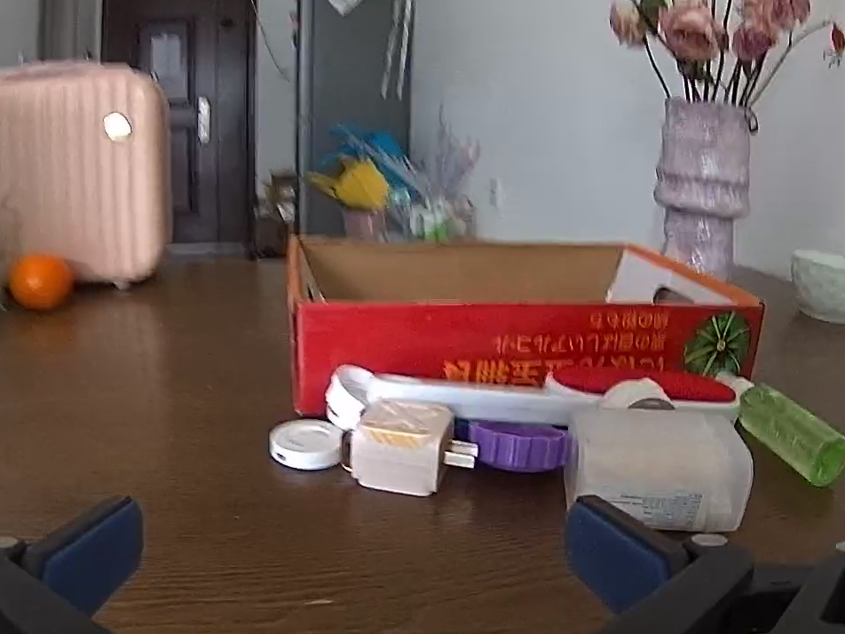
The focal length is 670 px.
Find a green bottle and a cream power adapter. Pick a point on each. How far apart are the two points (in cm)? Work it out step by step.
Green bottle: pixel (790, 436), depth ~ 31.8 cm
Cream power adapter: pixel (398, 460), depth ~ 30.9 cm
Difference across the image ~ 22.8 cm
Depth difference = 31.8 - 30.9 = 0.9 cm
Straight-line distance = sqrt(difference across the image**2 + depth difference**2) = sqrt(22.8**2 + 0.9**2) = 22.8 cm
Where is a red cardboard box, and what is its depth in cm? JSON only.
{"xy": [525, 335], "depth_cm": 38.9}
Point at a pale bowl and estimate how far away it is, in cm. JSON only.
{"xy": [831, 282], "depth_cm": 60.8}
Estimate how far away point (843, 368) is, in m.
0.484
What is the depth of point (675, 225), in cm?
80.1
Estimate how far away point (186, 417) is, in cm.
39.1
